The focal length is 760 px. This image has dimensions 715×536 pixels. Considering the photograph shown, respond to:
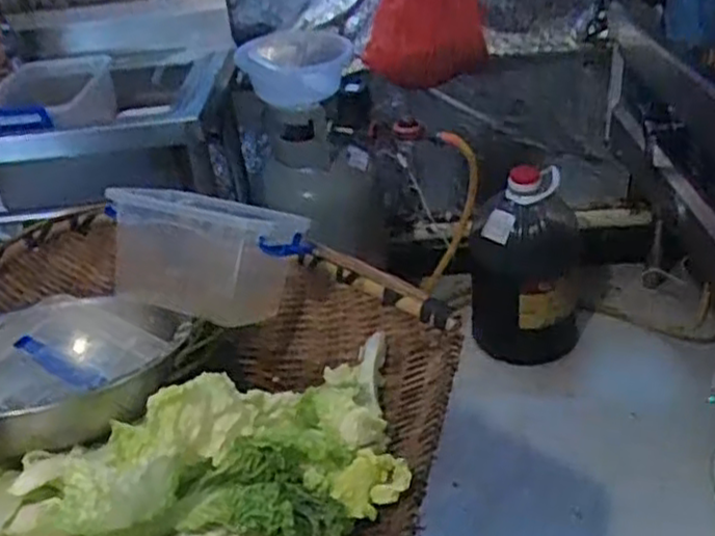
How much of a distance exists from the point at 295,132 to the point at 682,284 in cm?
105.9

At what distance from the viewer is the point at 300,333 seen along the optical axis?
3.256 feet

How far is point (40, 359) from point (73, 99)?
85.1 cm

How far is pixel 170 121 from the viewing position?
1.356 metres

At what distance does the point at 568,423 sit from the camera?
1776mm

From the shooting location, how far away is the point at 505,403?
1.786 m

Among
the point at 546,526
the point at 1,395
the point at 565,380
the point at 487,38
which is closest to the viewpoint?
the point at 1,395

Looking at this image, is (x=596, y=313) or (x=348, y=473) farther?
(x=596, y=313)

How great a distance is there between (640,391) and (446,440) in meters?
0.523

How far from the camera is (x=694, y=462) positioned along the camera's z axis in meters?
1.679

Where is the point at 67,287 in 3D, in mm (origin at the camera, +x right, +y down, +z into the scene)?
(-409, 27, 1068)

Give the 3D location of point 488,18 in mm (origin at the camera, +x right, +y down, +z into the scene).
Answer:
(286, -543, 1648)

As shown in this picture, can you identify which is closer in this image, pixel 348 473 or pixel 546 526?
pixel 348 473

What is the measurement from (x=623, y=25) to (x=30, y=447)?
149.4 centimetres

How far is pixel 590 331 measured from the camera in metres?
1.991

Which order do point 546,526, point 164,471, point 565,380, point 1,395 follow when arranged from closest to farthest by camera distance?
point 164,471 → point 1,395 → point 546,526 → point 565,380

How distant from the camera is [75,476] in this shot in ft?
1.914

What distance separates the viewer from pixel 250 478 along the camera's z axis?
2.311 feet

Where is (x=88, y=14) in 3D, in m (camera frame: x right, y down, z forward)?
(-0.567, -0.536, 1.599)

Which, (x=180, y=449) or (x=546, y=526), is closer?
(x=180, y=449)

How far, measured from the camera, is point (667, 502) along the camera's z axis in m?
1.604

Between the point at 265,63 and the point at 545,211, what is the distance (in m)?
0.709

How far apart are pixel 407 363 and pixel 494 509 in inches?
31.14
